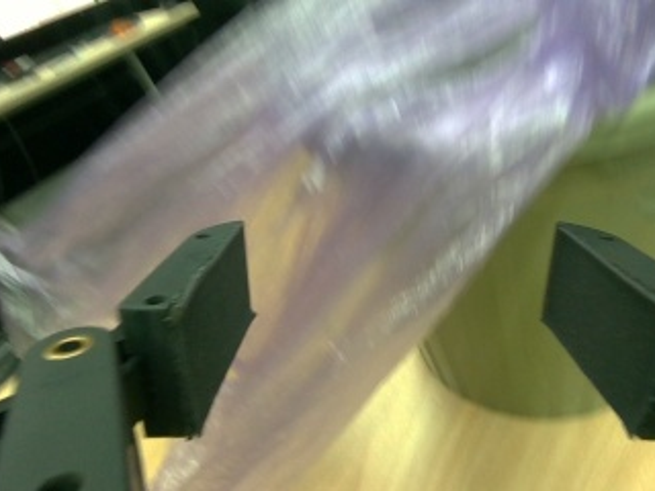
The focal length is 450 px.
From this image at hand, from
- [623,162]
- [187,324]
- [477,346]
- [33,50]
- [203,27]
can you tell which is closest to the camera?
[187,324]

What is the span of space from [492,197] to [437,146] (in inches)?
0.63

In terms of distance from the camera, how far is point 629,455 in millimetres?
217

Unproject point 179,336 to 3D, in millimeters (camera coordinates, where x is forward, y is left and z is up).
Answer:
(71, 23, -14)

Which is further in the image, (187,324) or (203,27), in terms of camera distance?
(203,27)

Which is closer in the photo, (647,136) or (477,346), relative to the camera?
(647,136)

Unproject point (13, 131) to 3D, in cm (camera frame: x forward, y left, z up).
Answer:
(176.1, 118.0, 42.8)

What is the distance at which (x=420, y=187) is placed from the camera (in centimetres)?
9.6

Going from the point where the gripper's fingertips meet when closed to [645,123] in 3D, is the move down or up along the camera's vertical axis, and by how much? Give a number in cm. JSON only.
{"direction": "up", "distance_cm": 4.0}

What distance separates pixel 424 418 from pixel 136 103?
2.128 metres

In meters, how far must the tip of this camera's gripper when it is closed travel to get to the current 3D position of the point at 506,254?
0.072

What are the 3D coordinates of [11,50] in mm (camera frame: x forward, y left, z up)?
(1627, 1096, 680)

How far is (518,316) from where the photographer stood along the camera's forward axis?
0.188m

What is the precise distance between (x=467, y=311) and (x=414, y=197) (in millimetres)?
124

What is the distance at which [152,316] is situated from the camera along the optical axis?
2.73 inches

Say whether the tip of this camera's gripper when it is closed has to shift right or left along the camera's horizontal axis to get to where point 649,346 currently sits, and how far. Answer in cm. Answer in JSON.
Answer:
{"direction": "right", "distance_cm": 2.8}

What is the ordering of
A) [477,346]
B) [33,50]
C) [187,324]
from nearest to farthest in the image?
[187,324]
[477,346]
[33,50]

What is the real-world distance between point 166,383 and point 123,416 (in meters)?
0.016

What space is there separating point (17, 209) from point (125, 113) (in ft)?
1.980

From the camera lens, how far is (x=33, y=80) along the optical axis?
1405mm

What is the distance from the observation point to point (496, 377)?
0.757 feet

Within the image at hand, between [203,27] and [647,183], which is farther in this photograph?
[203,27]

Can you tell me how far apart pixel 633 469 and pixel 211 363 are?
236mm

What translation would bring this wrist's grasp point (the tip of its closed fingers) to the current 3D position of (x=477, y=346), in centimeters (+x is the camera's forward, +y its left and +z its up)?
(10.7, -5.8, -4.4)

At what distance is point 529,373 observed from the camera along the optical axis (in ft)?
0.711

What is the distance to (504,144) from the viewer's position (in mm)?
90

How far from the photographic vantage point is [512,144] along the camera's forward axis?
0.295 ft
